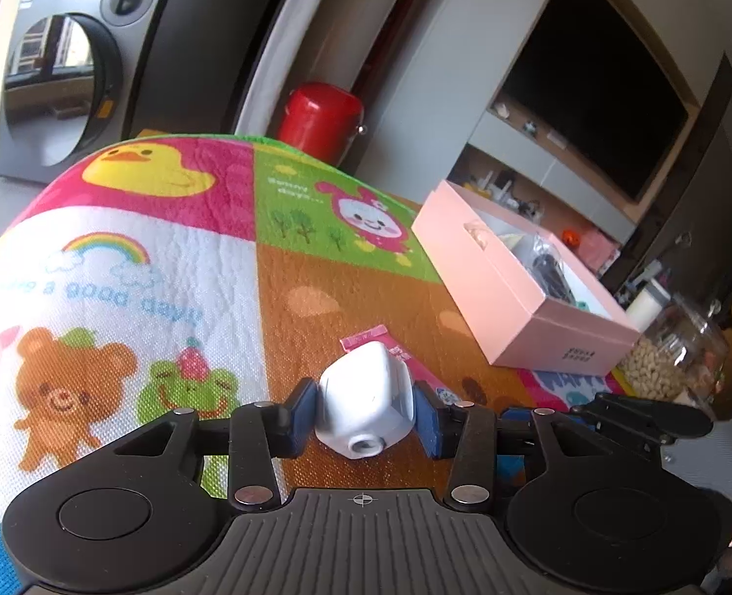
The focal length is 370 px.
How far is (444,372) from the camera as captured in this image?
23.0 cm

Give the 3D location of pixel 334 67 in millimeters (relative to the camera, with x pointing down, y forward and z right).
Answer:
(-891, 1216, -118)

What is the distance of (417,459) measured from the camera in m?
0.165

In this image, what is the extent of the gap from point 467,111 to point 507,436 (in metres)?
1.785

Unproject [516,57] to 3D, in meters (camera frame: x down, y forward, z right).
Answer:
(-1.160, 1.385, 0.732)

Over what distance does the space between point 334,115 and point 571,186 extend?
5.417ft

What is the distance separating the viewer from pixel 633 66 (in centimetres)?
147.9

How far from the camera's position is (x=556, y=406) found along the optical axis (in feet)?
0.838

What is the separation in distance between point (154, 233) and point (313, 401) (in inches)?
6.19

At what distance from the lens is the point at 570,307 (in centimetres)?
23.6

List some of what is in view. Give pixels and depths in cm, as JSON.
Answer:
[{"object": "white plug adapter", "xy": [366, 407], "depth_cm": 11.7}, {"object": "play mat", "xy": [114, 279], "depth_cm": 15.7}, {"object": "wall-mounted television", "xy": [592, 88], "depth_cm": 158.7}]

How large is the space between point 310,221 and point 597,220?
8.317 feet

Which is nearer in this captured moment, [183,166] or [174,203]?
[174,203]

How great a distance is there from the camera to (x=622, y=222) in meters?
2.222

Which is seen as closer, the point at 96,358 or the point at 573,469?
the point at 573,469

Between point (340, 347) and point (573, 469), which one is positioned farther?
point (340, 347)

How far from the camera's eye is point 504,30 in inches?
50.64

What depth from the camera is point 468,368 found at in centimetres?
24.4
